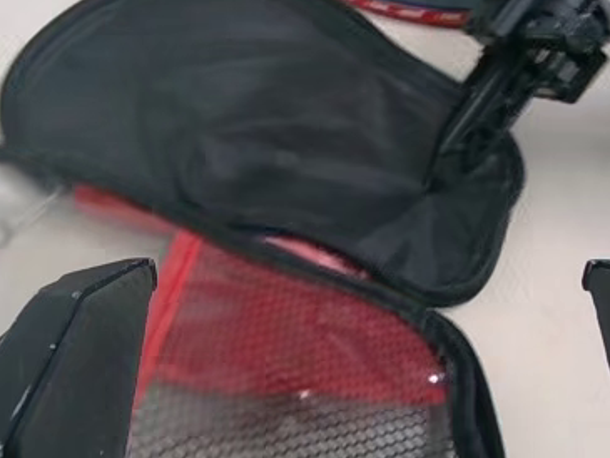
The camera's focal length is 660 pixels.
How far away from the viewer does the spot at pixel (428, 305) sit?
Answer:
approximately 10.5 inches
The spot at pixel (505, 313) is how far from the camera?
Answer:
approximately 10.6 inches
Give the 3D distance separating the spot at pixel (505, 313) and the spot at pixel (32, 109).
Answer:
approximately 9.7 inches
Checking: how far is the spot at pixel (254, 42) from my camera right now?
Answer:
approximately 15.6 inches
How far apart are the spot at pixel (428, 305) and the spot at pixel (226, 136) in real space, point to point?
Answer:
approximately 5.3 inches
